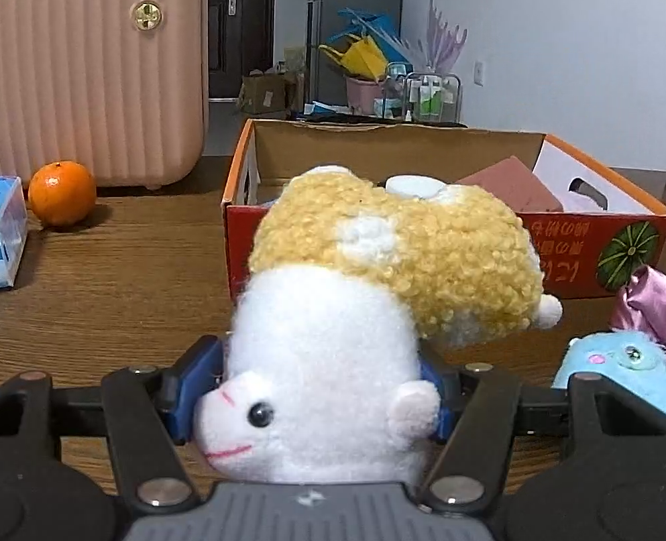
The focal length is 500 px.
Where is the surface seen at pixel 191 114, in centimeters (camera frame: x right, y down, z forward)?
(-13.6, -14.9, 45.4)

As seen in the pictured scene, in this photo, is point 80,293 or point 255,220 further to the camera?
point 80,293

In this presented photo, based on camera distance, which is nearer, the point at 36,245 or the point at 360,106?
the point at 36,245

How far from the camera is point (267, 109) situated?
13.446 ft

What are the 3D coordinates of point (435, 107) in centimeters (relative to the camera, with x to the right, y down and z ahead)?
(41.8, -64.8, 191.6)

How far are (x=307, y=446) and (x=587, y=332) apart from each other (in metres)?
0.271

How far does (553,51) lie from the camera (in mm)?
1298

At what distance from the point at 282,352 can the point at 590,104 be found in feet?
4.372

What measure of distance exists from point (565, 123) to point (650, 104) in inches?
14.49

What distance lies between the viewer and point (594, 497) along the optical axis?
0.057 m

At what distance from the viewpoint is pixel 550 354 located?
0.954ft

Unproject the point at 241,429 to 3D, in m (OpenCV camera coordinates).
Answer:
(-0.020, 0.035, 0.105)

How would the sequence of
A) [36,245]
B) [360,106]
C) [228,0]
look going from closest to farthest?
[36,245]
[360,106]
[228,0]

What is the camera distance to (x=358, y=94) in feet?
8.720

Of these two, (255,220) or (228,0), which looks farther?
(228,0)

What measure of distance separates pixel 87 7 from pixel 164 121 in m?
0.136

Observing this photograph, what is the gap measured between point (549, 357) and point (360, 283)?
0.668ft

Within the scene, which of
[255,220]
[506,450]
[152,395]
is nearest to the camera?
[506,450]

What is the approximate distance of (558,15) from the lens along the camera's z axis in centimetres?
123.9

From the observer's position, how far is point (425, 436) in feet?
0.369

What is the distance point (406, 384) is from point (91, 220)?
39.3cm

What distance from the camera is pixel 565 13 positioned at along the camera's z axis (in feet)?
3.941

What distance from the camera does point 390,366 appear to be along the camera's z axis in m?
0.120
